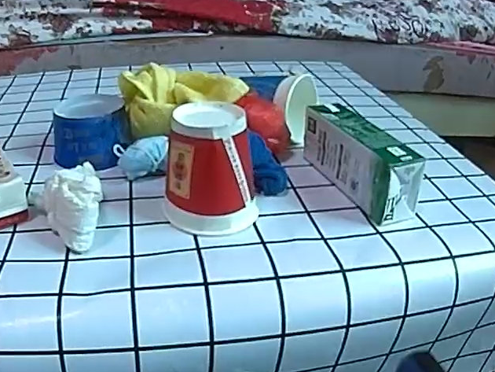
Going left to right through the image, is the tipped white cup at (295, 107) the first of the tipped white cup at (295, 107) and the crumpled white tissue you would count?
no

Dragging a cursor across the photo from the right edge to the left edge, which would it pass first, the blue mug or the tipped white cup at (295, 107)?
the tipped white cup

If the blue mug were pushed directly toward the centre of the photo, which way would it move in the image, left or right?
right

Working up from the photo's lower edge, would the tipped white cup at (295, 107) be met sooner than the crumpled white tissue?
no

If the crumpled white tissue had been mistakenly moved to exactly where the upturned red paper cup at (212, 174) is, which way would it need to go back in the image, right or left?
left

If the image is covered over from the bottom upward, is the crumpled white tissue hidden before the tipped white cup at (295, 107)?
yes

